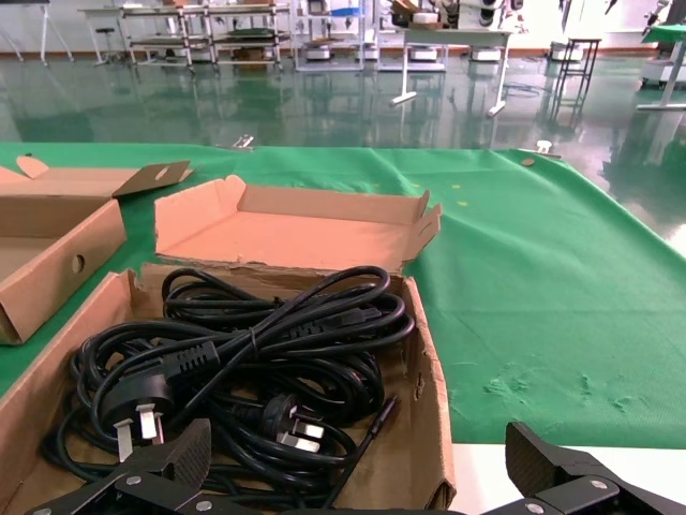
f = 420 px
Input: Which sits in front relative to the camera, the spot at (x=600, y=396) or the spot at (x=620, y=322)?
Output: spot at (x=600, y=396)
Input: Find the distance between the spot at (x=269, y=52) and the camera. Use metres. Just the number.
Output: 4.55
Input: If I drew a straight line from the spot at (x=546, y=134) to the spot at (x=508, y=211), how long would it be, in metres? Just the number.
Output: 2.53
